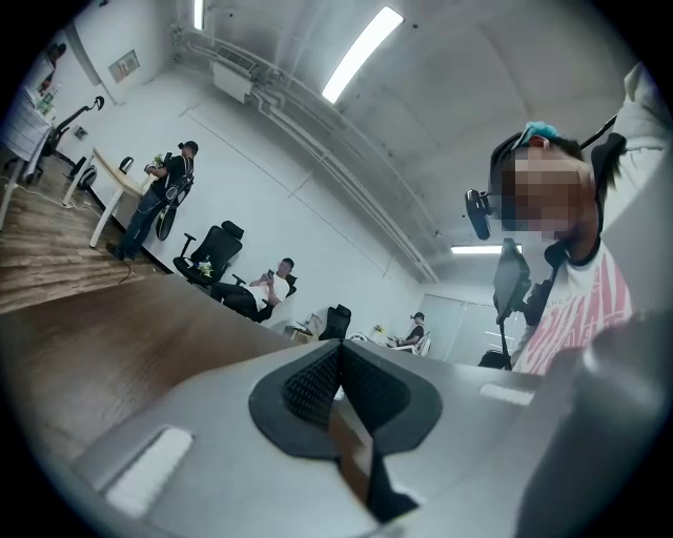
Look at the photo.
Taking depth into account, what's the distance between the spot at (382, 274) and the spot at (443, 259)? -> Roughly 1.99 meters in a straight line.
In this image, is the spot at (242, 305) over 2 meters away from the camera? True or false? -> false
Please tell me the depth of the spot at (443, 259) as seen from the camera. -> I'd say 3.87 meters.
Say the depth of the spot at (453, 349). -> It's about 2.50 meters away.
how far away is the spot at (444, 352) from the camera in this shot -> About 2.60 meters.
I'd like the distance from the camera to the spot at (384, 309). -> It's about 3.44 meters away.
